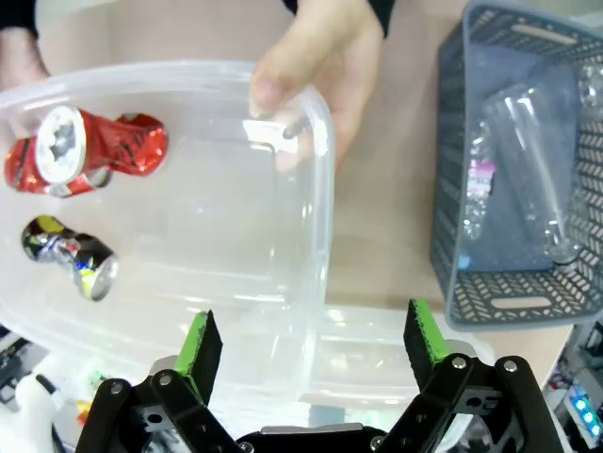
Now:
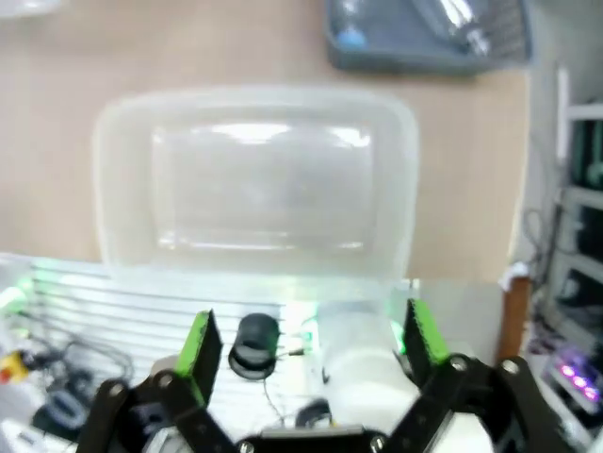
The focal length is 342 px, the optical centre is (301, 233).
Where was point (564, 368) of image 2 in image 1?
[577, 402]
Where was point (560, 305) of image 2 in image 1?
[583, 352]
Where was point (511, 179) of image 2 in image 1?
[556, 344]
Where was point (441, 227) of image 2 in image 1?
hidden
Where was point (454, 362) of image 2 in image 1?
on the gripper
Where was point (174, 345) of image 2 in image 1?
[250, 412]
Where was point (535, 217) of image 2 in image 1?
hidden
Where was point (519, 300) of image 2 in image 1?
hidden
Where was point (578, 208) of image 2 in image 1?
out of view
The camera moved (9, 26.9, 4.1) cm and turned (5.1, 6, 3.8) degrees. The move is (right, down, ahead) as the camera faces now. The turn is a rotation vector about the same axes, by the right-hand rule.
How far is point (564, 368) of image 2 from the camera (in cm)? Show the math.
Match in image 1: (577, 402)
Lens distortion: too large to triangulate
Estimated depth ≈ 141.0 cm
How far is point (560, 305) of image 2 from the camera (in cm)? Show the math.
Match in image 1: (583, 352)
Lens distortion: too large to triangulate
Estimated depth ≈ 121.6 cm
